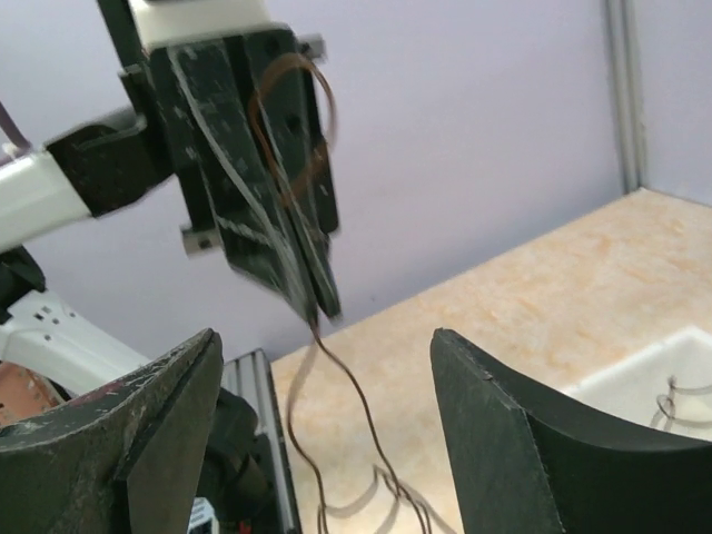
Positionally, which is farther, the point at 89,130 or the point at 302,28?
the point at 302,28

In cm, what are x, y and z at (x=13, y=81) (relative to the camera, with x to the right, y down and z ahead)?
(-42.9, -23.2, 58.5)

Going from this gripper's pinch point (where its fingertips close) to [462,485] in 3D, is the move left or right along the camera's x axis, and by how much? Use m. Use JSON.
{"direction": "right", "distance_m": 0.034}

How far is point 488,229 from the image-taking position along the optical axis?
2.788ft

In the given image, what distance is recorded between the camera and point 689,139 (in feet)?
2.458

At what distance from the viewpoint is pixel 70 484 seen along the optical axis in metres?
0.062

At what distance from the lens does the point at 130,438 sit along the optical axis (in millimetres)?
80

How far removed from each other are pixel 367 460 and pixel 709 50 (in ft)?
2.306

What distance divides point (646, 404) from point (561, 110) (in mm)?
527

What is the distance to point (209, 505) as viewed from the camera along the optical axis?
0.507 m

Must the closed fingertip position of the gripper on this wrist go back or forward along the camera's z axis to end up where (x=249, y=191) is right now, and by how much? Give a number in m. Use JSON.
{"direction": "forward", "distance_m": 0.035}

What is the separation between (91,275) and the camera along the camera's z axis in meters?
0.706

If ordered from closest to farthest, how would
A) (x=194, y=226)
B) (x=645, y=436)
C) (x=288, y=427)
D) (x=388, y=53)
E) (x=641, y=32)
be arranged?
(x=645, y=436) → (x=194, y=226) → (x=288, y=427) → (x=388, y=53) → (x=641, y=32)

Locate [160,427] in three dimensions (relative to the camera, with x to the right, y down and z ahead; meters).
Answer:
(-0.039, 0.032, 0.093)

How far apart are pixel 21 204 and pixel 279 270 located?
25.7 centimetres

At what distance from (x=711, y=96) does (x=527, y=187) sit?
27.5cm

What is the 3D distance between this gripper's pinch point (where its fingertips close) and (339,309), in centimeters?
2.9

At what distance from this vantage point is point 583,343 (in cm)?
58.5

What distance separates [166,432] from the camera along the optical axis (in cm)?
9.6

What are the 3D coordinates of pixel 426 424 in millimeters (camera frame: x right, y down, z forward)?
(82, 183, 560)

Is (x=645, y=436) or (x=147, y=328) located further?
(x=147, y=328)

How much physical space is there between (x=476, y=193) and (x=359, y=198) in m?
0.204

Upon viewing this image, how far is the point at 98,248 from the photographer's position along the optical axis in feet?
2.280

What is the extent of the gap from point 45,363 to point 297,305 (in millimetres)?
361

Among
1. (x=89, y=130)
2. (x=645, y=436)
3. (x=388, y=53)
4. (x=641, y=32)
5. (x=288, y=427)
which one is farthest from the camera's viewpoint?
(x=641, y=32)

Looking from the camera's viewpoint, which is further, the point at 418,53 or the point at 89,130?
the point at 418,53

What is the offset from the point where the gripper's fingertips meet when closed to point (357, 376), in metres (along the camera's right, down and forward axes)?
(0.010, 0.132, 0.526)
